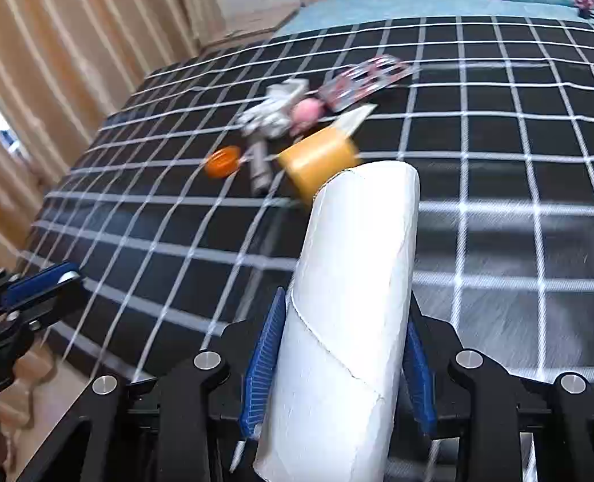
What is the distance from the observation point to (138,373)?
0.215 metres

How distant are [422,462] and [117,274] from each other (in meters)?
0.272

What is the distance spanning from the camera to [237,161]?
30.5 centimetres

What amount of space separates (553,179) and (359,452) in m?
0.212

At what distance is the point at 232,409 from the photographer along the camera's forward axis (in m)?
0.069

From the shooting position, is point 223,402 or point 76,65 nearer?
point 223,402

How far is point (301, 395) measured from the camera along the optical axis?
3.27 inches

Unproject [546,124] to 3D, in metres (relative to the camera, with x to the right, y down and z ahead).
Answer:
(0.194, -0.089, 0.213)

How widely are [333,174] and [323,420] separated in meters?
0.161

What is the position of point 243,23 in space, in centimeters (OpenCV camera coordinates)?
(-37.0, -131.0, 183.1)

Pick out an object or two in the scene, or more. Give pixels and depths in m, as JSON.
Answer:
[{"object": "white cardboard tube", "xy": [351, 324], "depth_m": 0.083}]

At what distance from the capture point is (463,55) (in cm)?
30.4

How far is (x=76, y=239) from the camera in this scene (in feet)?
1.137

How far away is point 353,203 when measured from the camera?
0.327 feet

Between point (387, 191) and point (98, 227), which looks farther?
point (98, 227)

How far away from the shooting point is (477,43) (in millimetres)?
310

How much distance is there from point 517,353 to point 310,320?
0.395ft

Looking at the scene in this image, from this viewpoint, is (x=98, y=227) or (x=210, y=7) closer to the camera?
(x=98, y=227)
